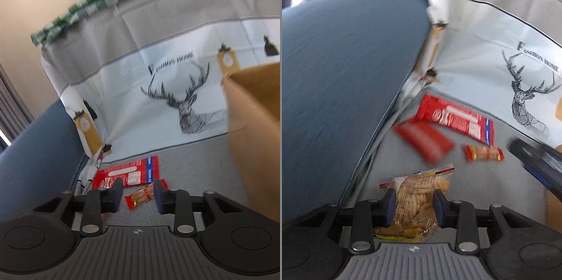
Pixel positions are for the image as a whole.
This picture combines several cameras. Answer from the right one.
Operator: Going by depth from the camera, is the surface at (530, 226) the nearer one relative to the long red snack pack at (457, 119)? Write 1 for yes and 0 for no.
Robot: 1
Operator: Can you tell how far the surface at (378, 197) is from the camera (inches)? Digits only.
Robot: 7.8
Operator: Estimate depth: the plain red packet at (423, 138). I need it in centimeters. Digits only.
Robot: 25.8
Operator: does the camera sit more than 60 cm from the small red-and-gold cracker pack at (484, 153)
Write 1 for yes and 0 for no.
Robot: 0
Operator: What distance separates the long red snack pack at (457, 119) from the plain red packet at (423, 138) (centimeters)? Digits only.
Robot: 7.4
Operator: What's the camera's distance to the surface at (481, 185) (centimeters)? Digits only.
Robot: 24.5
